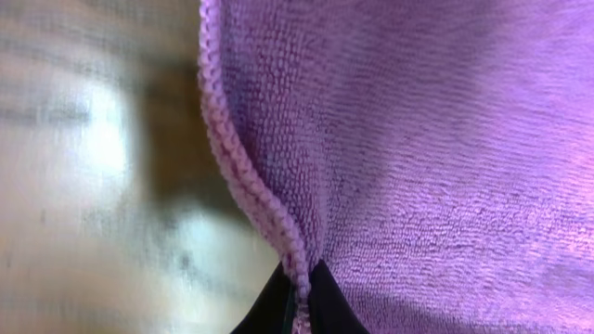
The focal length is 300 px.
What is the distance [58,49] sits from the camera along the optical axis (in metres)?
0.06

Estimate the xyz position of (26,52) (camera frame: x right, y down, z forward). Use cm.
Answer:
(-5.7, -2.4, 6.3)

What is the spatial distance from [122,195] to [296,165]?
0.160 ft

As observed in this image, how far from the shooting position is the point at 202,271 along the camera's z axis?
0.333 feet

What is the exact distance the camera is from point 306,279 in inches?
3.20

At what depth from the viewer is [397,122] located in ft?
0.31

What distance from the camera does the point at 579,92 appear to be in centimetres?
10.2

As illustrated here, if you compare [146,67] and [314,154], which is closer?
[146,67]

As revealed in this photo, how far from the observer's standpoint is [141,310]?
0.339 ft

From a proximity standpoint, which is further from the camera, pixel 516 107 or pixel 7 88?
pixel 516 107

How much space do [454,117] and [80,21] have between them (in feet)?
0.34

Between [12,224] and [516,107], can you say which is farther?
[516,107]

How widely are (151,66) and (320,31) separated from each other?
0.04m

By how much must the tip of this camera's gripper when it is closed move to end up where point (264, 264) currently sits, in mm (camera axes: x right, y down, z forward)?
(-11, 1, 12)

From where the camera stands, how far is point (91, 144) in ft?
0.24

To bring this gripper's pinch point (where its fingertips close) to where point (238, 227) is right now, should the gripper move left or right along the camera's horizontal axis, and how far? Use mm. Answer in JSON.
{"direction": "left", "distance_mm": 18}

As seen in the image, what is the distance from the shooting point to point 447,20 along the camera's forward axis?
0.278 ft

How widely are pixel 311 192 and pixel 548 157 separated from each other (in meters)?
0.09

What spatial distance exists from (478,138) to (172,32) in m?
0.10

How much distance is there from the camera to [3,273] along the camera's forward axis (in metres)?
0.09

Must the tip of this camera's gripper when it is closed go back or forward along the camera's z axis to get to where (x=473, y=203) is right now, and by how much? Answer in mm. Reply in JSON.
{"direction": "forward", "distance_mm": 18}

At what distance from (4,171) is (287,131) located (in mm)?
70

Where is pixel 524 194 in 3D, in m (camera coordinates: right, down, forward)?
(0.089, 0.011, 0.117)

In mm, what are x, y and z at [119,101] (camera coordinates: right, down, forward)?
(-43, -16, 71)

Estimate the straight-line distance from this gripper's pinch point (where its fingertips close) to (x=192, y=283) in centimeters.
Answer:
3.7
